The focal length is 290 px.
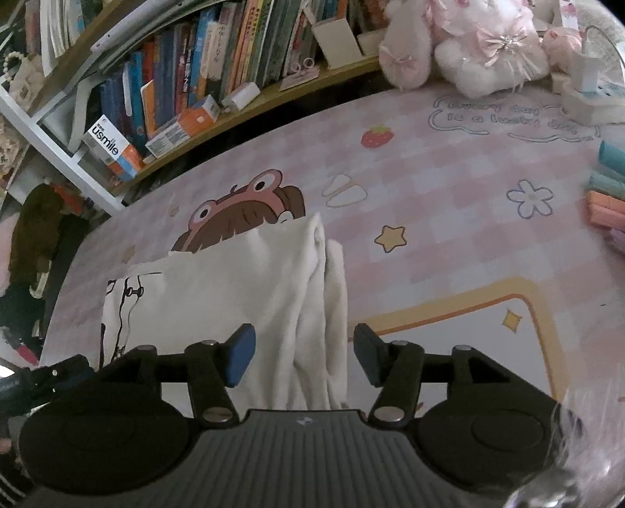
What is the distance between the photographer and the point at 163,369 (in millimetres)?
76

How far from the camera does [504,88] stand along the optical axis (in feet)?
0.76

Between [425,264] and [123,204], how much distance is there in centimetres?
64.1

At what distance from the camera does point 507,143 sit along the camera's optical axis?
215 millimetres

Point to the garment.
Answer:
(250, 293)

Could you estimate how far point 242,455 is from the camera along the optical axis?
0.04m

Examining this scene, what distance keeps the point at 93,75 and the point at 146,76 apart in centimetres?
12.7

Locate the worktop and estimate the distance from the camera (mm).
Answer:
(449, 254), 193 mm

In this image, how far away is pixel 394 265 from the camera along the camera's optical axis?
20.9 cm

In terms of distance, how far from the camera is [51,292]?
0.53 metres

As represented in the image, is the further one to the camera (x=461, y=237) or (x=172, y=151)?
(x=172, y=151)

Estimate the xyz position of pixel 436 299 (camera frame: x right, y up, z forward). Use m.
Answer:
(0.090, -0.027, 0.181)

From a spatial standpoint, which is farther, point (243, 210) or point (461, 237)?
point (243, 210)

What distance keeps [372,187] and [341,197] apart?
3.1 cm

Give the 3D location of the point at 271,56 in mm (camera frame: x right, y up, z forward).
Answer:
(-49, 328, 386)

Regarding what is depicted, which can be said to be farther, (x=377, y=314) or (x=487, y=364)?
(x=377, y=314)

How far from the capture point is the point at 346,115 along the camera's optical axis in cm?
34.8

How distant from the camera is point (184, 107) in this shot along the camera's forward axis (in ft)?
1.50

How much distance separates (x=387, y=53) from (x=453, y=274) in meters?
0.30
